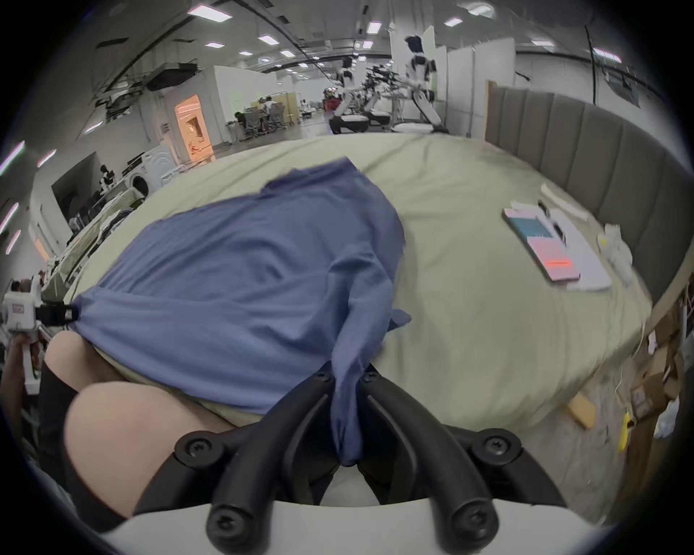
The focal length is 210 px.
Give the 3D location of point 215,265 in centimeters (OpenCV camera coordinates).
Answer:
(-15.6, -1.4, 21.2)

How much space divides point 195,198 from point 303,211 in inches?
17.90

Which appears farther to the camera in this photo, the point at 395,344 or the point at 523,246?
the point at 523,246

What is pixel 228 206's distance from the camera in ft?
1.16

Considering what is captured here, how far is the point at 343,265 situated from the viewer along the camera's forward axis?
155 mm

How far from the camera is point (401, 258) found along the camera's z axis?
218 mm

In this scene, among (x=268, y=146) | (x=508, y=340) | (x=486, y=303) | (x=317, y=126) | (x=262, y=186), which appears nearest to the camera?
(x=508, y=340)

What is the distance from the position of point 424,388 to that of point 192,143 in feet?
30.64

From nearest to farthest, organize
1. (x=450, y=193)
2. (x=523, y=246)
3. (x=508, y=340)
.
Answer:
(x=508, y=340), (x=523, y=246), (x=450, y=193)

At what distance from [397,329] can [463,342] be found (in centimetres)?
5.8

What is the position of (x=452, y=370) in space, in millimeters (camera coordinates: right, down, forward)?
(80, 71, 133)

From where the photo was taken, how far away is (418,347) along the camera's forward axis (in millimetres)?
151

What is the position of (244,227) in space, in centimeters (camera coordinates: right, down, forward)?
(-15.7, -7.8, 28.6)

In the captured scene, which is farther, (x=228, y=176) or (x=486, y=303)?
(x=228, y=176)

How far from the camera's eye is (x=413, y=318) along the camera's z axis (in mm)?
169

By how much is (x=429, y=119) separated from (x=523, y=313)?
277.4 centimetres

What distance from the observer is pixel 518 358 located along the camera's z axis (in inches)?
4.98

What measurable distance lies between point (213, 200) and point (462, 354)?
567mm

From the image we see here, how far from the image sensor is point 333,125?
3.15 m

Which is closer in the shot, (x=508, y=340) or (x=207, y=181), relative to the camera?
(x=508, y=340)

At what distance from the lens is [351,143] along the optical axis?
66.7 centimetres

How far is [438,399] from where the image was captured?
12.0 cm

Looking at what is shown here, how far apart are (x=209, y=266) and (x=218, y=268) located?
0.060 ft
